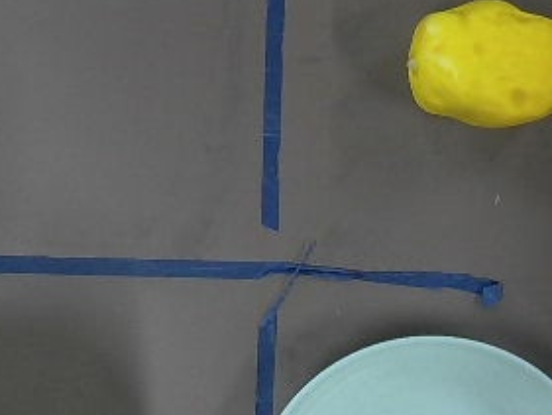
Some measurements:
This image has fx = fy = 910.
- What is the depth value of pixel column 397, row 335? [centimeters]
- Around 51.4 cm.
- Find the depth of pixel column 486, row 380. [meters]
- Approximately 0.503 m.
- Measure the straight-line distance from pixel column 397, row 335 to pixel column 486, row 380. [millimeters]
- About 53 mm apart.
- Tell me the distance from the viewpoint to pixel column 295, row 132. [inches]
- The camera is 20.0 in from pixel column 295, row 132.
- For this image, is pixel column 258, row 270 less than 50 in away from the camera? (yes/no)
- yes
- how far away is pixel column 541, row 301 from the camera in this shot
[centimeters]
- Roughly 51.7 cm from the viewpoint.
